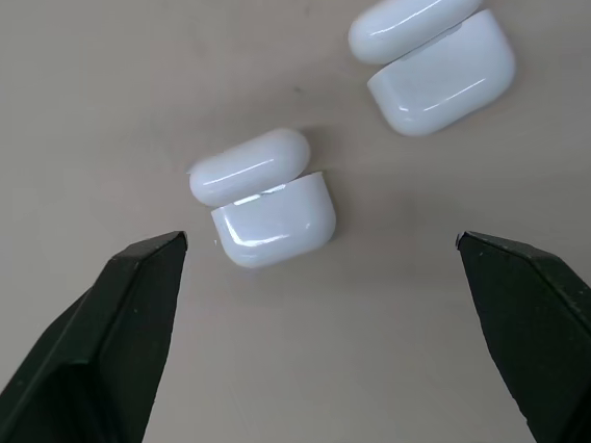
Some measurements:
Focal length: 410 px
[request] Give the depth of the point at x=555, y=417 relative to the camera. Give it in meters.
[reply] Roughly 0.070 meters.
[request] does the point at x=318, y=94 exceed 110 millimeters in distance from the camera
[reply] yes
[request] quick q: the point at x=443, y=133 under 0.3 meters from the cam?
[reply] yes
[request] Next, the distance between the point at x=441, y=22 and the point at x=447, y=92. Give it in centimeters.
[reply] About 2.3 centimeters apart.
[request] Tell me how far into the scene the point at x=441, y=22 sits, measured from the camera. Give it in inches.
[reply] I'd estimate 5.3 inches.
